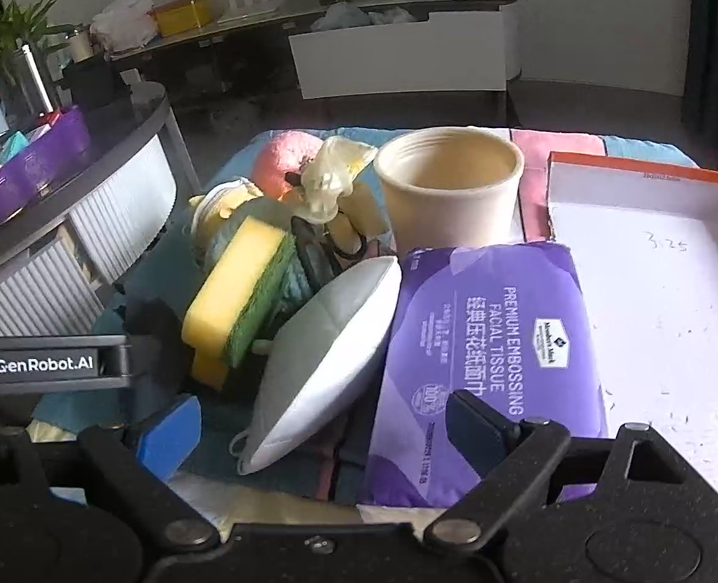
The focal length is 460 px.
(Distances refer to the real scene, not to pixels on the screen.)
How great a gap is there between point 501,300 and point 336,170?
11.1 cm

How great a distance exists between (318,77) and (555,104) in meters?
0.843

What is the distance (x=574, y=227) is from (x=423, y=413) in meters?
0.251

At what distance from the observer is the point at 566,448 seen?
82mm

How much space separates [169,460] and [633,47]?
1.830 meters

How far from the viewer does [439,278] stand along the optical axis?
0.227 meters

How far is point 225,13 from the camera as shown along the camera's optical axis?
144.0 centimetres

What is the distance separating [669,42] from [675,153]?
4.288ft

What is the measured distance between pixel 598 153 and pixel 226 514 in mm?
482

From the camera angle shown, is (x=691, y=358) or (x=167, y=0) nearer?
(x=691, y=358)

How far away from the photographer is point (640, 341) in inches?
9.92

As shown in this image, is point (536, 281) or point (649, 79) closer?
point (536, 281)

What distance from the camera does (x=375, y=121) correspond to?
146.8cm

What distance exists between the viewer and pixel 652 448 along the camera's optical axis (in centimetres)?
7.7

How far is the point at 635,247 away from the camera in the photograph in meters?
0.316

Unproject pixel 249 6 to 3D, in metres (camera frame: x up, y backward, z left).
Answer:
(1.046, -1.413, 0.383)

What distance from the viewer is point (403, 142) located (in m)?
0.279

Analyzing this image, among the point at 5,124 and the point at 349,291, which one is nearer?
the point at 349,291

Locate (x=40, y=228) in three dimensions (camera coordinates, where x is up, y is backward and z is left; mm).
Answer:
(77, -462, 389)

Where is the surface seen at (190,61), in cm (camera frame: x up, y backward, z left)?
(79.9, -137.1, 57.2)

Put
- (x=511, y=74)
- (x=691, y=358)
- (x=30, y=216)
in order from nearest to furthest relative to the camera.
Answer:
(x=691, y=358)
(x=30, y=216)
(x=511, y=74)

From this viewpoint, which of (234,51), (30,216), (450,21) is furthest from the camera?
(234,51)

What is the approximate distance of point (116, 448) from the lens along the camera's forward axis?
0.242ft
